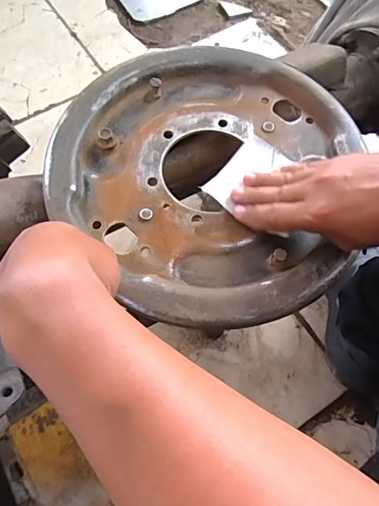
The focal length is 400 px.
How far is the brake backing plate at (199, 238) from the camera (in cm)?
38.0
